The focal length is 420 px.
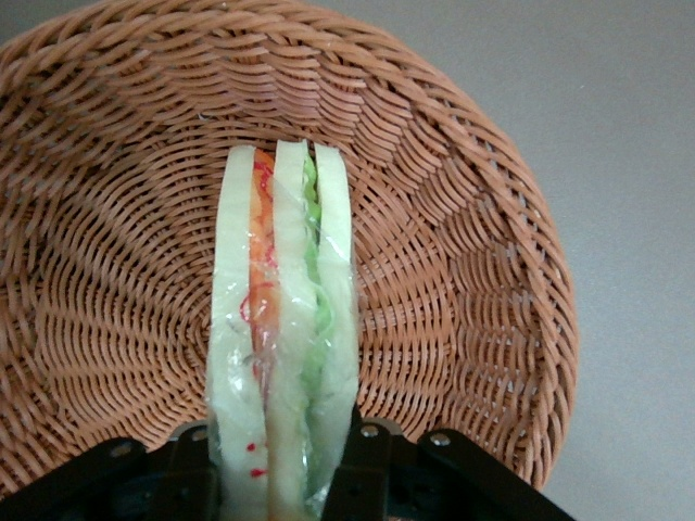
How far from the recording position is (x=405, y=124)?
16.8 cm

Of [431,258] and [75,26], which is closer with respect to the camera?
[75,26]

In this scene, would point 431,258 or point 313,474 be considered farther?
point 431,258

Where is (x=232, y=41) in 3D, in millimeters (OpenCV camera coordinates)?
(-44, -84, 156)

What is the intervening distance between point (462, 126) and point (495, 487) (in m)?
0.12

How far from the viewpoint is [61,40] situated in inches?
5.93

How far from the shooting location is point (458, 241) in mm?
193

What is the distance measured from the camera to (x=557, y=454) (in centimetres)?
17.7

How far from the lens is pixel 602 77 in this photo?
20.9 cm

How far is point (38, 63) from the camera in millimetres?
152

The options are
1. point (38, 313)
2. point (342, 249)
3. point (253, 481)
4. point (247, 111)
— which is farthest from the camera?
point (38, 313)

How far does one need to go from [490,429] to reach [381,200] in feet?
0.39

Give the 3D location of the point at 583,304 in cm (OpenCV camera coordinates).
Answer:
(12.7, 2.1, 22.8)

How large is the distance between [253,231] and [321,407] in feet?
0.20

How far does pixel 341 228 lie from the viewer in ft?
0.49

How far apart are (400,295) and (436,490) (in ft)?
0.36

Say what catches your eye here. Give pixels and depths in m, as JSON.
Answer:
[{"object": "sandwich", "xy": [285, 326], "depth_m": 0.126}, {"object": "reddish-brown wicker basket", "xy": [99, 271], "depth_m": 0.207}]

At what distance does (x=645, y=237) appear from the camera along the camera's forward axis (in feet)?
0.73
